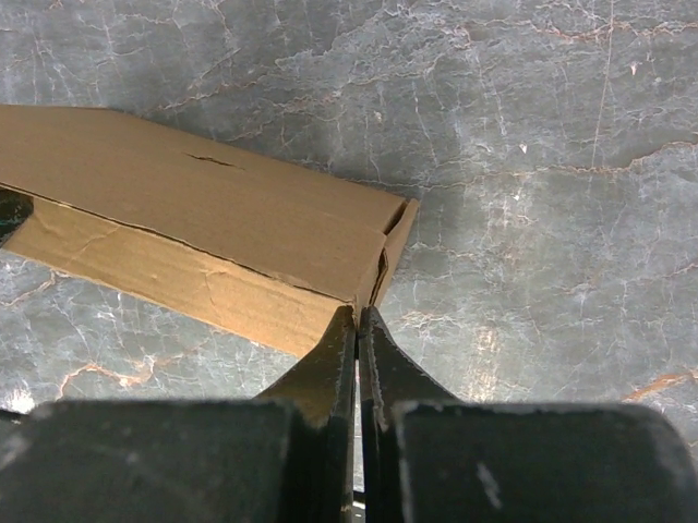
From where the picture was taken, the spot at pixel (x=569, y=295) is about 0.238 m away.
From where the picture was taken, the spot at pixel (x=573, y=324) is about 0.241 m away.
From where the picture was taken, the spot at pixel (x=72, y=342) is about 0.313 m away.
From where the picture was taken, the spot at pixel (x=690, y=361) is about 0.233 m away.
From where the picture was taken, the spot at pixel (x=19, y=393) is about 0.334 m away.
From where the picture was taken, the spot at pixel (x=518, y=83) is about 0.220 m away.
